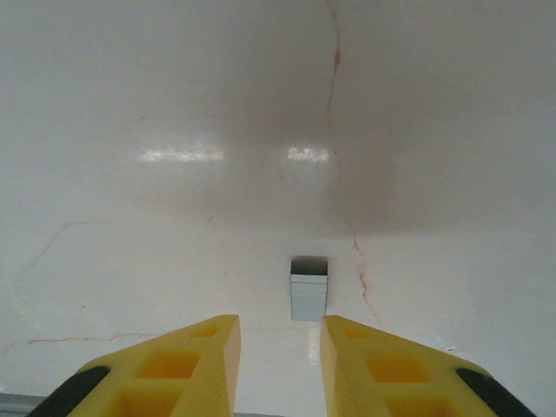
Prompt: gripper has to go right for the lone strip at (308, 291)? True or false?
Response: True.

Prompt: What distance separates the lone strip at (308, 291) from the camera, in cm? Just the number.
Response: 12.4

